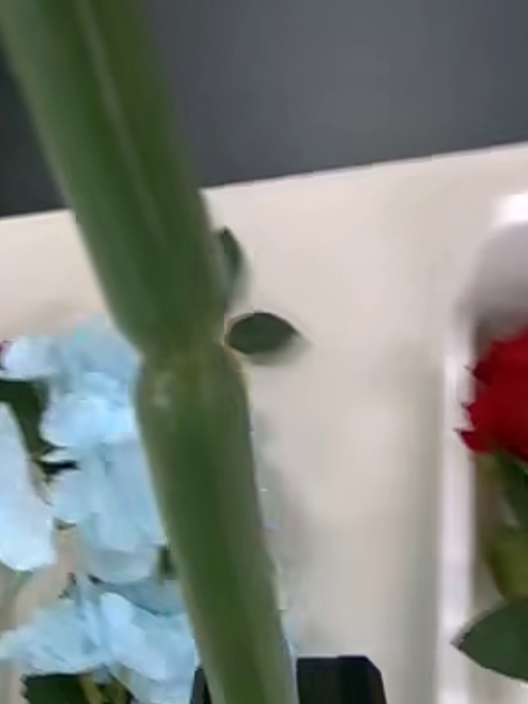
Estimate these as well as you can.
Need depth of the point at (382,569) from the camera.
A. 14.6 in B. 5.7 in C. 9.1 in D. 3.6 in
A. 14.6 in
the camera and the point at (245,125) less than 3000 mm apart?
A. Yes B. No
A. Yes
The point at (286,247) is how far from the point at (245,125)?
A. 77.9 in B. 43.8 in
B. 43.8 in
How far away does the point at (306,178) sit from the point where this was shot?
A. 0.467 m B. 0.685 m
A. 0.467 m
